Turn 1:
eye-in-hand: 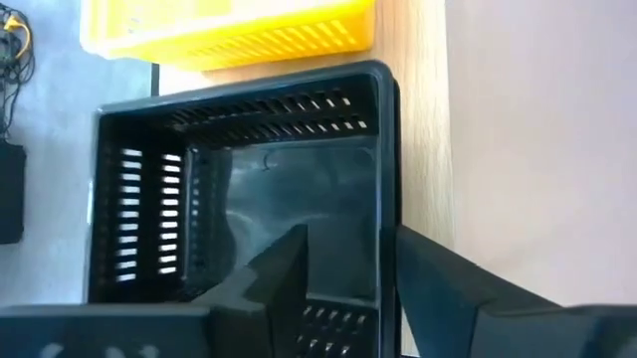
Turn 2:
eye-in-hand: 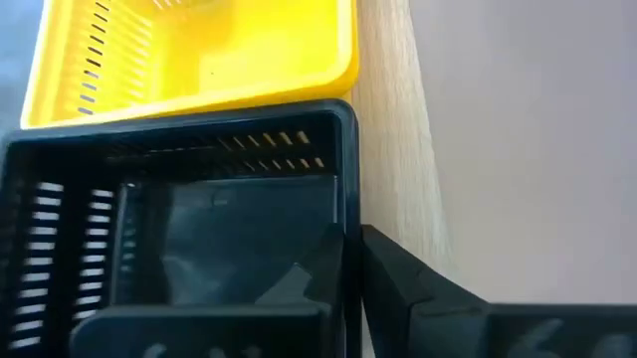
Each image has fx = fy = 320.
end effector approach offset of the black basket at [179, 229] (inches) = 2.1
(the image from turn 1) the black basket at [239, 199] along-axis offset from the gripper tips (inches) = 3.5
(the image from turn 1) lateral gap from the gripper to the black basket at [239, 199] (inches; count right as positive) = -2.4
